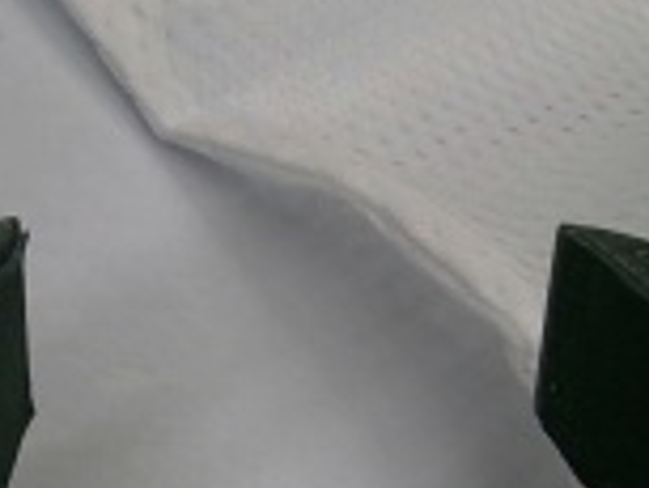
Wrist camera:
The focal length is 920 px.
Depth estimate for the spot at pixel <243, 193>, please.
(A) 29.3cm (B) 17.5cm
B

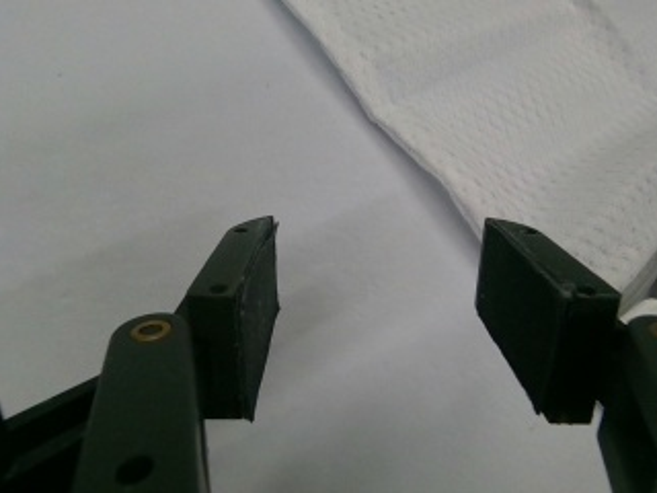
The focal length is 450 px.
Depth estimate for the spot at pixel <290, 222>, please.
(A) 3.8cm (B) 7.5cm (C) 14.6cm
C

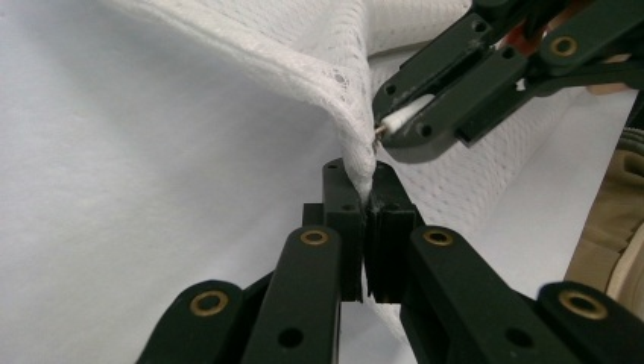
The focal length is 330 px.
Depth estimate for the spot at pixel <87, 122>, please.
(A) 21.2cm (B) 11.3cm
B

